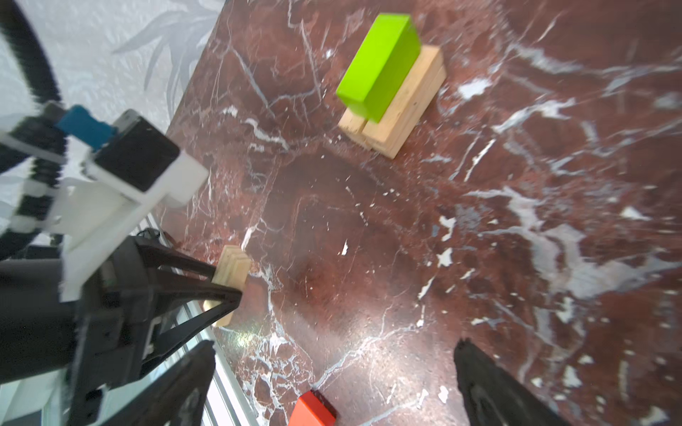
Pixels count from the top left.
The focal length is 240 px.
If the plank at x=229, y=268 must end up exactly halfway across the photo, which way does it travel, right or left?
right

To move the view from the lime-green brick at x=380, y=70 over to the plank at x=229, y=268, should the frame pan right or left?
left

